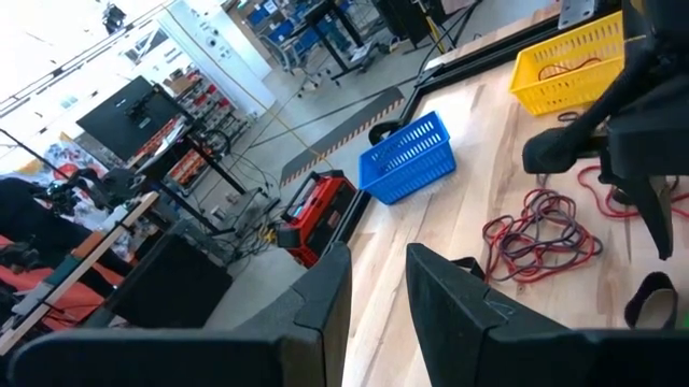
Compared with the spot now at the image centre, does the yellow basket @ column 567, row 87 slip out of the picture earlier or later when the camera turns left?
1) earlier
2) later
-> 1
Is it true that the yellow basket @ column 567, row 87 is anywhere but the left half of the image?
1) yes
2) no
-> 1
